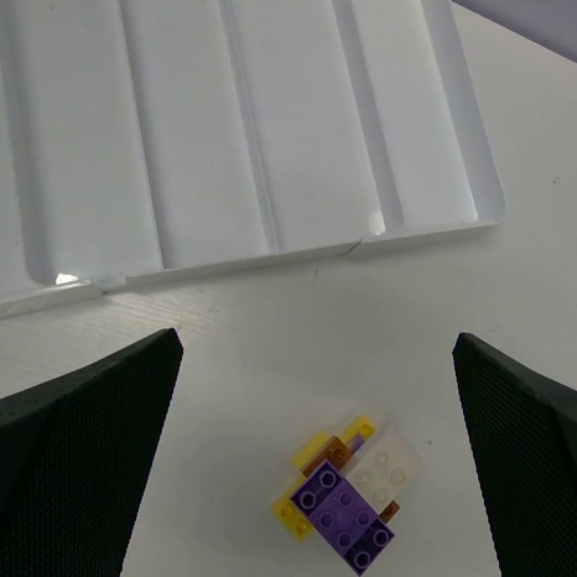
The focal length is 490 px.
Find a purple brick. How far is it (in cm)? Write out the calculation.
Pixel: (326, 477)
Edges: (298, 507), (336, 469)
Size in pixels = sqrt((336 - 298)^2 + (507 - 469)^2) = 54 px
Physical size ≈ 3.0 cm
Distance from the camera = focal length * physical size / size in pixels = 490 * 3.0 / 54 = 27.2 cm
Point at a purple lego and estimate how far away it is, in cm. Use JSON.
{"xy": [378, 536], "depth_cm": 28.7}
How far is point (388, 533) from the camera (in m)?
0.287
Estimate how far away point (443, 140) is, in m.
0.436
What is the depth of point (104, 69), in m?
0.363
